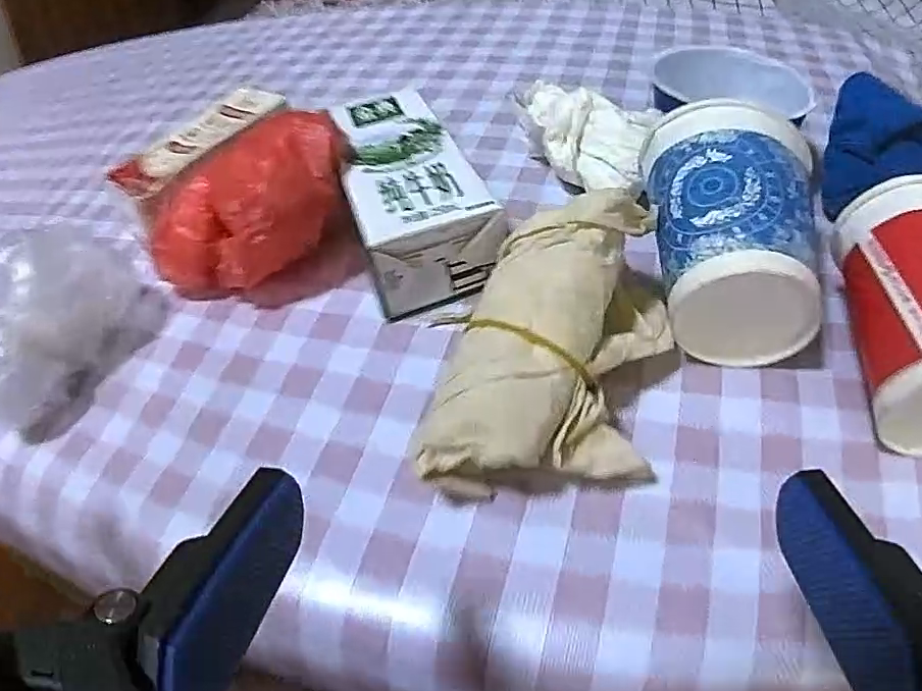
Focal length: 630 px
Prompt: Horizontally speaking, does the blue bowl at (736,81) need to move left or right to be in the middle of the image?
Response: left

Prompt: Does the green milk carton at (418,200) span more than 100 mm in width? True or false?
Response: false

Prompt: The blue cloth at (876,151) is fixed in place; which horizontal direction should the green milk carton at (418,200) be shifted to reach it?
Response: right

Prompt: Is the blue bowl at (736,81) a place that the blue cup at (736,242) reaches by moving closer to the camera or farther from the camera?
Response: farther

